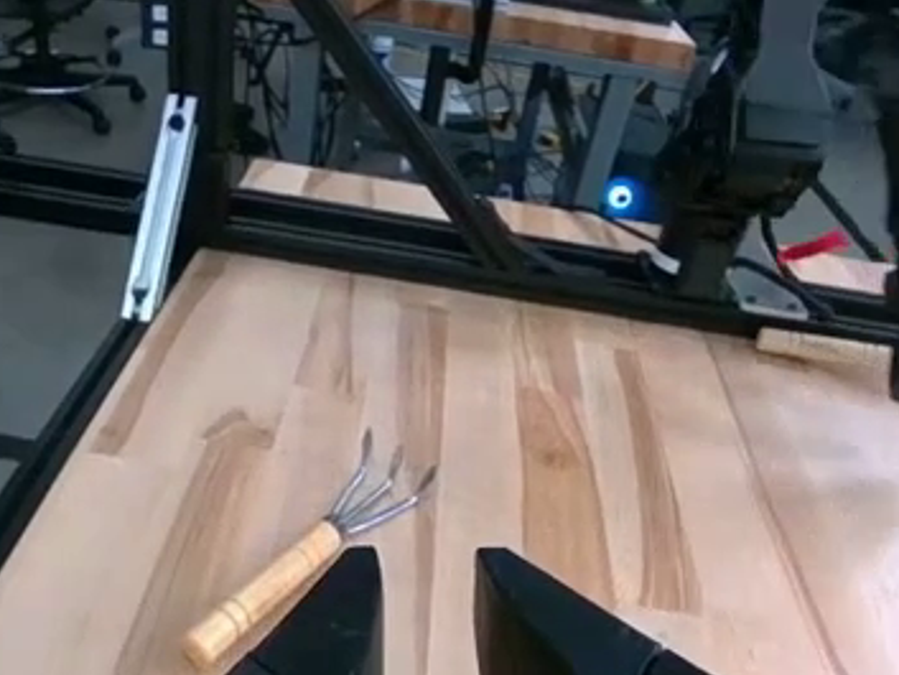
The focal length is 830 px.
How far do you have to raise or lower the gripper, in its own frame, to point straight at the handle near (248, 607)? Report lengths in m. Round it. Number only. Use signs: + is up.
-0.12
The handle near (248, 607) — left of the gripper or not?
Yep.
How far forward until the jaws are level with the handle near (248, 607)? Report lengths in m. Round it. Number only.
0.20
